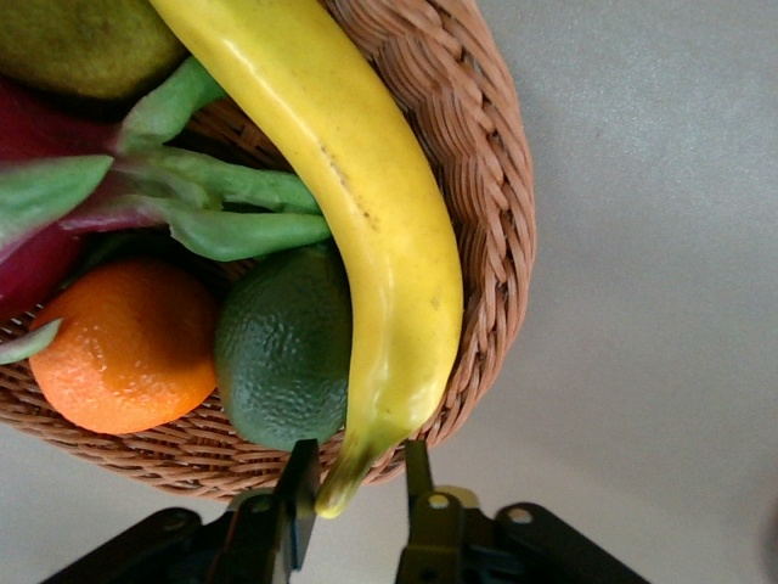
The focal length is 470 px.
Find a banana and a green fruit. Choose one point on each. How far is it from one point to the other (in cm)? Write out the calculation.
Banana: at (280, 55), depth ≈ 13.1 cm
Green fruit: at (285, 321), depth ≈ 16.3 cm
Gap across the image ≈ 7.7 cm
Depth gap = 16.3 - 13.1 = 3.2 cm
Distance = sqrt(gap across the image^2 + depth gap^2) = sqrt(7.7^2 + 3.2^2) = 8.3 cm
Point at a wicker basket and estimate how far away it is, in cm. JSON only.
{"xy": [433, 54], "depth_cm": 12.5}
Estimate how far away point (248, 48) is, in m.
0.13
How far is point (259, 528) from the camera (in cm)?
10.7
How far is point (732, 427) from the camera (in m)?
0.25
